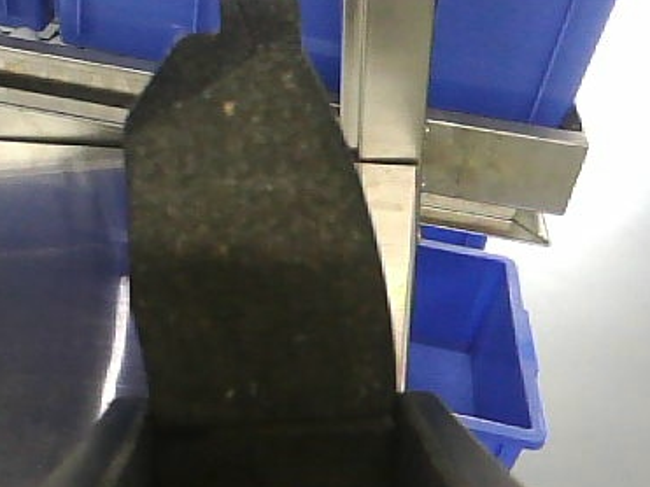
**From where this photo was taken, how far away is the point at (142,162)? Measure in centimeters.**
11.0 centimeters or so.

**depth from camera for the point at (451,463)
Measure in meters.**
I'd say 0.099 meters.

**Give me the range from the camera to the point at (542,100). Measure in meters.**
Somewhere near 0.727 meters.

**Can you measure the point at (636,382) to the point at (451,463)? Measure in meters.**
Roughly 1.602 meters.

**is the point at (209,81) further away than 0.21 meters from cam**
No.

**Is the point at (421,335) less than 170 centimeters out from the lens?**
Yes.

